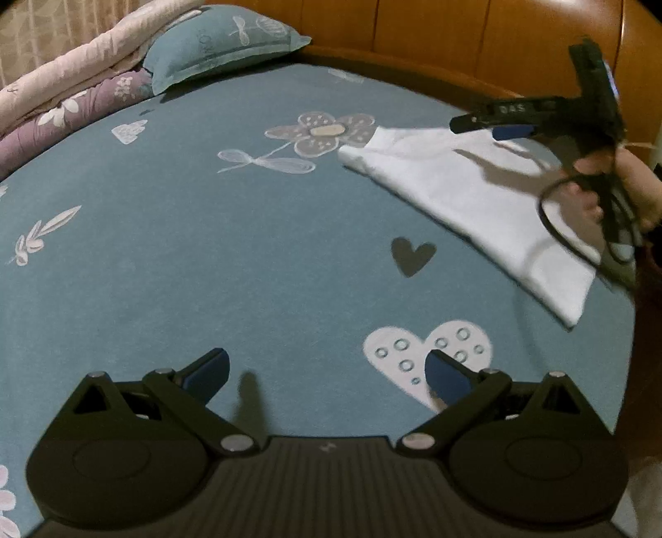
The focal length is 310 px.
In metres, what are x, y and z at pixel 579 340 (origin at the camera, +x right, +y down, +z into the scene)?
(0.199, 0.044, 0.188)

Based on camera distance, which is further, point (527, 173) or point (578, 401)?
point (527, 173)

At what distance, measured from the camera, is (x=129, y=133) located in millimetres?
428

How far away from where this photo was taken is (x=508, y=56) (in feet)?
1.289

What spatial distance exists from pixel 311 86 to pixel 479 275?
54.6 centimetres

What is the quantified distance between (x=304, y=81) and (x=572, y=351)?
2.270ft

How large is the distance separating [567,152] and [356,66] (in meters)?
0.520

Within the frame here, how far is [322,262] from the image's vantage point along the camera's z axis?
0.231m

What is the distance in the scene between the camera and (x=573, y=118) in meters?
0.183

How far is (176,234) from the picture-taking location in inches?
9.83

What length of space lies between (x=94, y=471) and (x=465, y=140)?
43.2 centimetres

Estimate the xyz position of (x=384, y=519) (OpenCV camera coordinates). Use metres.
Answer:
(0.009, 0.039, 0.041)

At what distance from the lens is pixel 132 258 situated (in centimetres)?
23.0

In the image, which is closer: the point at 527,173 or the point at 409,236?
the point at 409,236

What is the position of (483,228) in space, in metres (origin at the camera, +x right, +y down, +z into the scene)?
(0.127, -0.047, 0.236)

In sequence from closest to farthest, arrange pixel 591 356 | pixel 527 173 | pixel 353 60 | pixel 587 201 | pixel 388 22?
pixel 591 356 < pixel 587 201 < pixel 527 173 < pixel 388 22 < pixel 353 60

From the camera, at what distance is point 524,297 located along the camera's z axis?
214mm

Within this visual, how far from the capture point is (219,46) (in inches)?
21.75

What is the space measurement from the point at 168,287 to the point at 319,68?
0.743 metres

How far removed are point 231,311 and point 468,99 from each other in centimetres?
59.2

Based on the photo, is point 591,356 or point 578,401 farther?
point 591,356

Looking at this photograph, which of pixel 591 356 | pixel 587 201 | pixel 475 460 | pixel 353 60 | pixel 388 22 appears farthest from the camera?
pixel 353 60

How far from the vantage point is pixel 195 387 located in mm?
107
